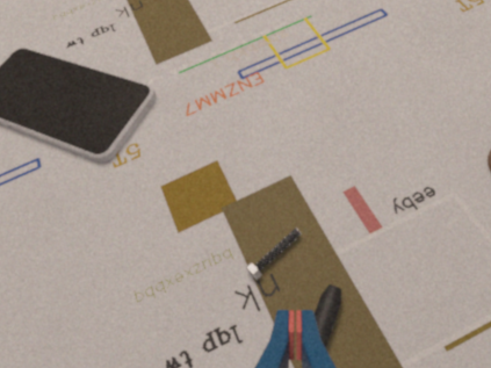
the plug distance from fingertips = 45 mm
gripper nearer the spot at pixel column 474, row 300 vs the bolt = The bolt
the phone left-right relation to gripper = Left
